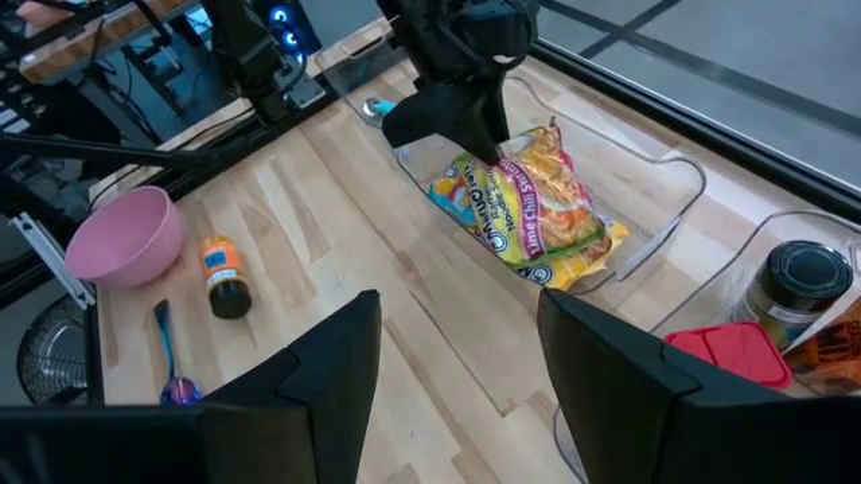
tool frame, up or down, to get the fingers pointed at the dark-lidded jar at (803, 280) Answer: down
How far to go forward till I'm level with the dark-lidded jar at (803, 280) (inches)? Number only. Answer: 6.2
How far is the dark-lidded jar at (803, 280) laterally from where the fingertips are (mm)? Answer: 231 right
